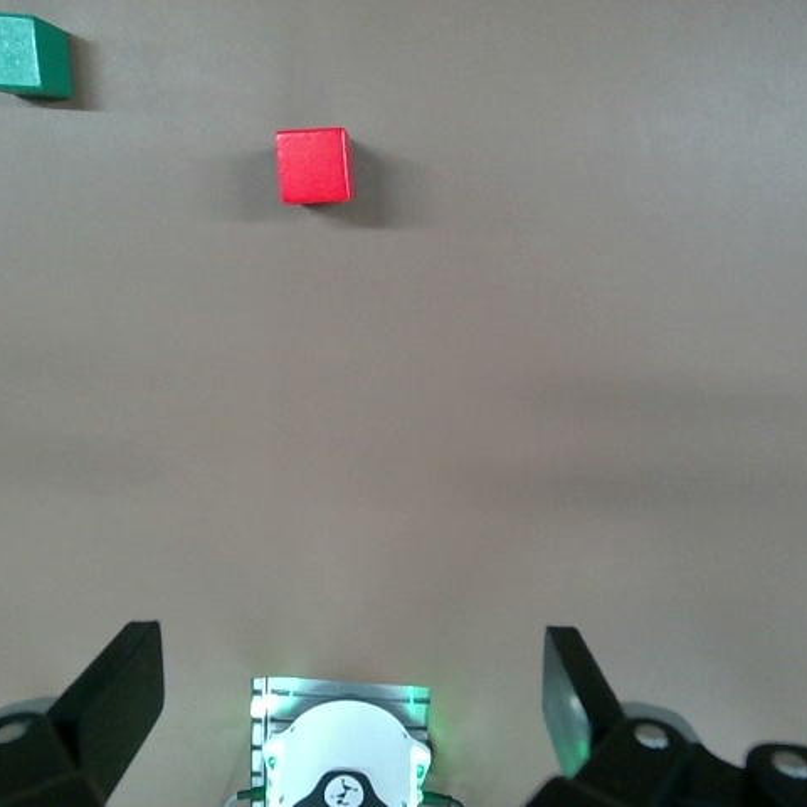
How much left-right adjustment before the fingers are lined up with the red block near (316,165) in centimetres? 5.0 cm left
fingertips to the red block near (316,165), forward component along the approach axis only in centimetres? Approximately 34.6 cm
